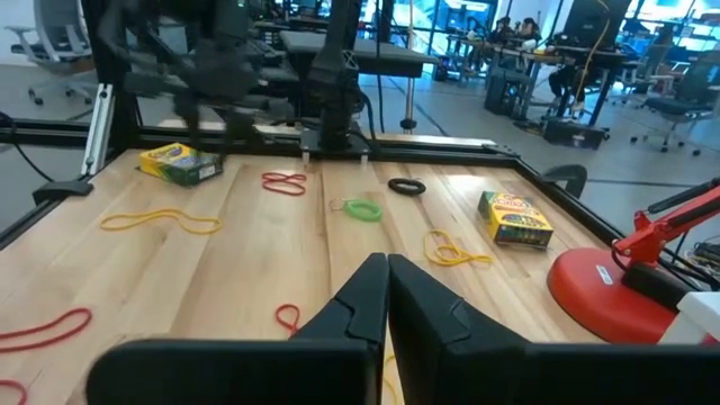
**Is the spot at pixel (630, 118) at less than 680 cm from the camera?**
yes

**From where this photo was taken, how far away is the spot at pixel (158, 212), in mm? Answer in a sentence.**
The camera sees the spot at pixel (158, 212) at a depth of 458 mm.

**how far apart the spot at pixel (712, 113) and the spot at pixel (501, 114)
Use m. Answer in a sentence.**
The segment joining the spot at pixel (712, 113) and the spot at pixel (501, 114) has a length of 2.046 m.

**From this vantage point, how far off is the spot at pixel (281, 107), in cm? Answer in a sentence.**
The distance from the camera to the spot at pixel (281, 107) is 44.5 cm.

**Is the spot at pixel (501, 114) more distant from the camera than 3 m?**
yes

